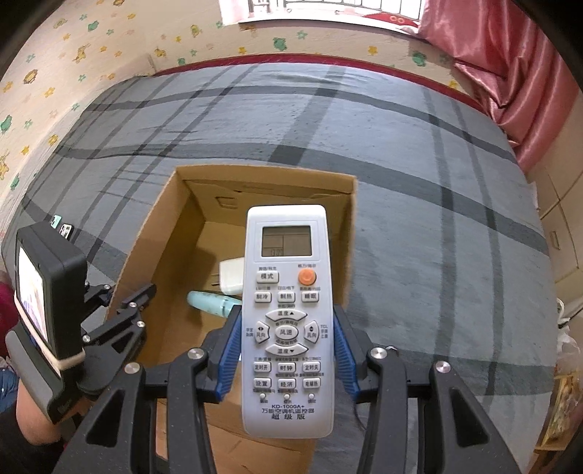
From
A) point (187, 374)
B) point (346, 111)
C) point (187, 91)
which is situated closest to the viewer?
point (187, 374)

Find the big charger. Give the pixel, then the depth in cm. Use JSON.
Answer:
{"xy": [231, 279], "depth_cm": 25.9}

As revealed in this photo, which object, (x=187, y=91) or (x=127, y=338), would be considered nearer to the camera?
(x=127, y=338)

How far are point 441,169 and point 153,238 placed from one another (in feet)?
1.670

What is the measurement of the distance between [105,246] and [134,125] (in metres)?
0.509

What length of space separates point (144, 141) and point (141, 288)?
518 mm

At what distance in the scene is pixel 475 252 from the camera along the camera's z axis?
27.4cm

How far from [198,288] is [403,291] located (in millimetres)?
274

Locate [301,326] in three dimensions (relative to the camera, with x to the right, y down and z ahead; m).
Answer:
(0.007, 0.036, 0.106)

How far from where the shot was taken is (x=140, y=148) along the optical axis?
18.34 inches

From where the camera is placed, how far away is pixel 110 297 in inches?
6.65

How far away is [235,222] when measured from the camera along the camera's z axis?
320mm

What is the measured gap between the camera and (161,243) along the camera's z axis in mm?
231

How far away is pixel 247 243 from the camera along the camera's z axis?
12.4 cm

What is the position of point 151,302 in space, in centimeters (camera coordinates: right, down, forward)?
(-16.3, 5.9, 22.7)

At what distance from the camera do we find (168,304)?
26.7 centimetres

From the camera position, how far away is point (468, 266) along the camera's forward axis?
0.870ft

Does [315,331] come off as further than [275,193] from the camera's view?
No
